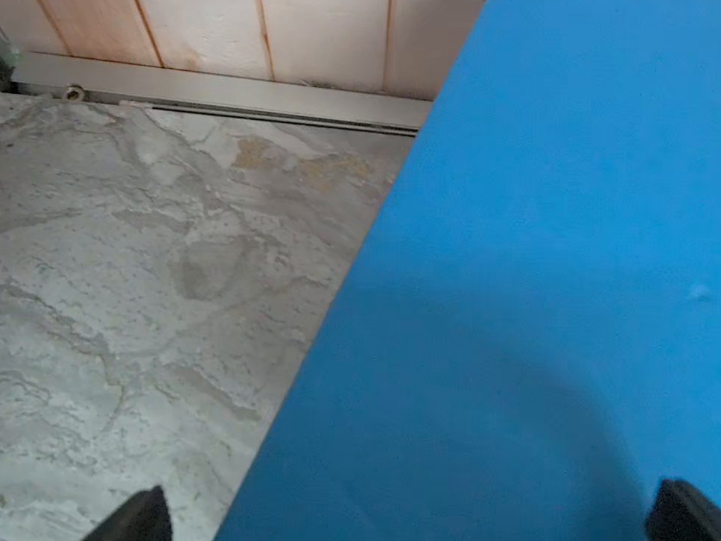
How far into the scene is the surface at <146, 416>, counting from the camera?
Options: 22.1 cm | 37.3 cm | 13.1 cm
22.1 cm
So how far away from us is the surface at <144, 132> in this picture?
Options: 17.4 cm | 27.1 cm
27.1 cm
Distance from camera: which is greater, the surface at <13, 440> or the surface at <667, 438>?
Options: the surface at <667, 438> | the surface at <13, 440>
the surface at <13, 440>
i need the depth for the surface at <684, 141>
Options: 12.9 cm | 6.0 cm | 1.3 cm | 2.8 cm
12.9 cm
what is distance of the surface at <305, 325> to the camera
Options: 46.3 cm | 23.4 cm
23.4 cm
What's the range from the camera to the surface at <617, 498>?
Options: 9.6 cm | 6.2 cm
9.6 cm
